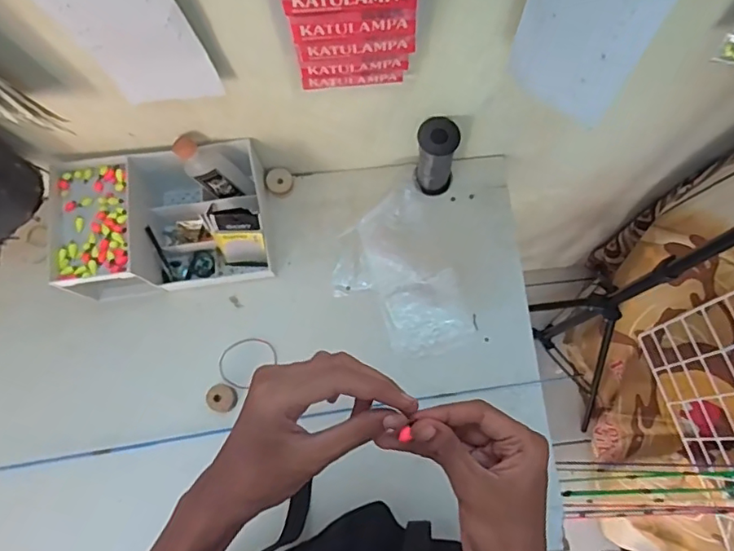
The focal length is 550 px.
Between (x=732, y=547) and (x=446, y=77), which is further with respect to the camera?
(x=732, y=547)

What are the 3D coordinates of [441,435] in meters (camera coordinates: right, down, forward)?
(0.047, 0.101, 0.343)

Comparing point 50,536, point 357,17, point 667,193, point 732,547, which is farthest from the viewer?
point 667,193

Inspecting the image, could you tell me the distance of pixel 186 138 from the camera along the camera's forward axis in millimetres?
631

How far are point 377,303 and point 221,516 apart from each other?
1.280ft

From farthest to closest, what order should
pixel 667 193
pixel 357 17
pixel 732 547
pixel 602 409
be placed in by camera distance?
pixel 602 409
pixel 667 193
pixel 732 547
pixel 357 17

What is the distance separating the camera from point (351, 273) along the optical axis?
2.306 feet

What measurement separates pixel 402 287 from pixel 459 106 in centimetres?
23.0

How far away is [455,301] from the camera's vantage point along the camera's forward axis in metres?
0.689

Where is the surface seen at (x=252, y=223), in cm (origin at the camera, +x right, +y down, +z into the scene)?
(-13.3, -6.0, 64.6)

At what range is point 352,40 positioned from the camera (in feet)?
1.491

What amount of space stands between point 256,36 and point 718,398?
74.0cm

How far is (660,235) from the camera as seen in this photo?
869 millimetres

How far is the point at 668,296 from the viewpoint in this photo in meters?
0.944

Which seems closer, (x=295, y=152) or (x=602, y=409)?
(x=295, y=152)

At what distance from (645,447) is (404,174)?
2.441 feet

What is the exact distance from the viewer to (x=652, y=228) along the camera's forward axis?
894 millimetres

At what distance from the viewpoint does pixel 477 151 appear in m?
0.711

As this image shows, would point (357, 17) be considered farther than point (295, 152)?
No

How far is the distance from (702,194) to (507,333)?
37.5cm

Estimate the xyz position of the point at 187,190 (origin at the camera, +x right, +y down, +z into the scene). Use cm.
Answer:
(-23.8, -11.4, 74.6)

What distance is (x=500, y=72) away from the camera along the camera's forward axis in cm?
55.2

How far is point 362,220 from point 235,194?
163 mm
